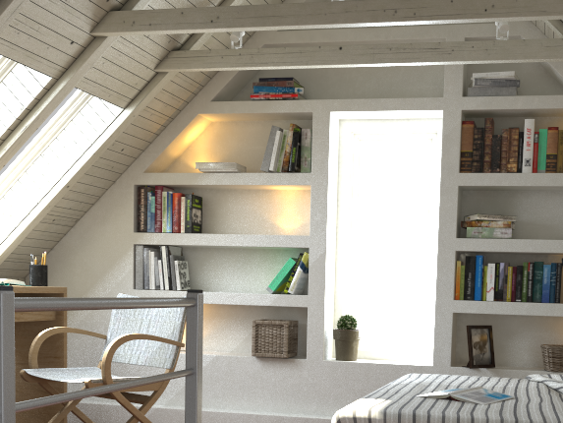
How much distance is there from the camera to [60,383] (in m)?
4.57

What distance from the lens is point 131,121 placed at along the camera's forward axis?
463 cm

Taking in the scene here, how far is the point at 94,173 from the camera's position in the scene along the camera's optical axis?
486cm

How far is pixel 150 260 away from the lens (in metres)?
5.01

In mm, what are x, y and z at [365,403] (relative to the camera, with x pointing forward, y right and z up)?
(2872, 281, -646)

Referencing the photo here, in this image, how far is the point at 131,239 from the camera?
5047 mm

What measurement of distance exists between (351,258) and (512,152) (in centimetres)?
107

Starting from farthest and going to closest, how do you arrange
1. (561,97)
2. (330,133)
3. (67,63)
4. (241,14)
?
(330,133), (561,97), (67,63), (241,14)

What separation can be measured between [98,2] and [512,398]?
231 cm

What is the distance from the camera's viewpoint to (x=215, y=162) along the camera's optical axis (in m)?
4.88

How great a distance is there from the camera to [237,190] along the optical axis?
509cm

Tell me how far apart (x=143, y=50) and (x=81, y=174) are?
771 mm

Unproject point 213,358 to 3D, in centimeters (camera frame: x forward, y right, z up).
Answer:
(483, -38, -82)

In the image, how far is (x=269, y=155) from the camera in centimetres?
485

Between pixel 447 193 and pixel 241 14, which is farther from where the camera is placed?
pixel 447 193

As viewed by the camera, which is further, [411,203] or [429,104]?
[411,203]

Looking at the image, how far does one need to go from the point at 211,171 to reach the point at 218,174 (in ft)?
0.14

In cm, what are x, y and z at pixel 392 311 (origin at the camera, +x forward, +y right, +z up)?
(492, 63, -56)

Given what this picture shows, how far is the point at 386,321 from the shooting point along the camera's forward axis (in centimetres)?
492

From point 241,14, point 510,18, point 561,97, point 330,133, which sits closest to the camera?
point 510,18

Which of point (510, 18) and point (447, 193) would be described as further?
point (447, 193)

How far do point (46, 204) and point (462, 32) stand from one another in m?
2.31

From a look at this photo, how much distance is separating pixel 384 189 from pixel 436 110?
0.60 meters
